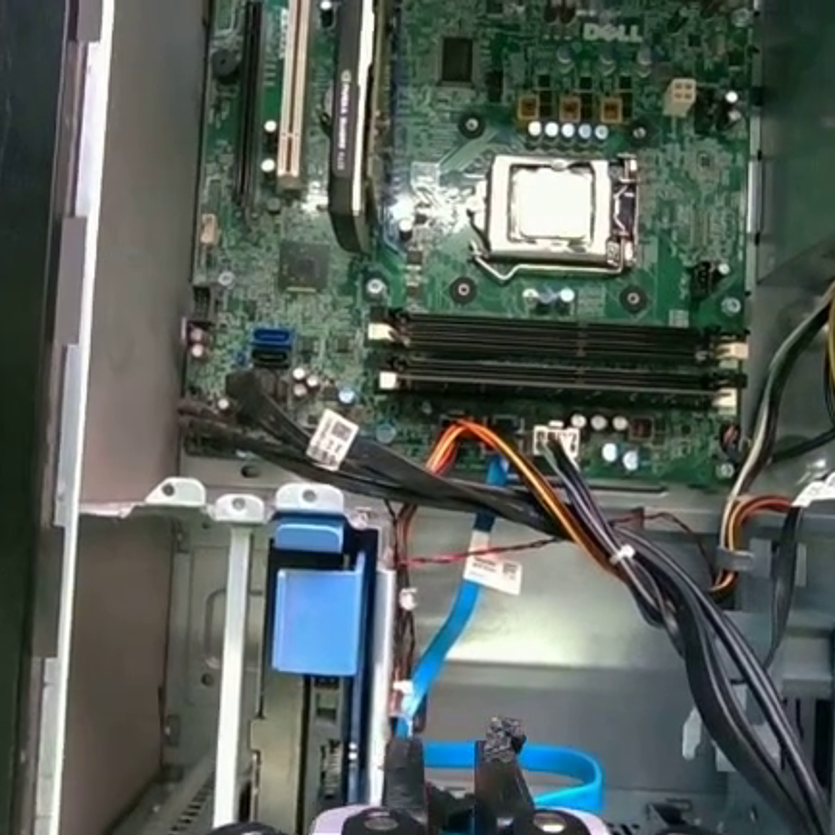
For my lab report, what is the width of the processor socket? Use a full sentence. The real width of the processor socket is roughly 46 mm.
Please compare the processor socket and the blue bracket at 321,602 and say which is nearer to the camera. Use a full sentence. Between the processor socket and the blue bracket at 321,602, the one more in the foreground is the blue bracket.
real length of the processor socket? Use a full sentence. The overall length of the processor socket works out to 71 mm.
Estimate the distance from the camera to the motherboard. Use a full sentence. By my estimate, the motherboard is 336 mm from the camera.
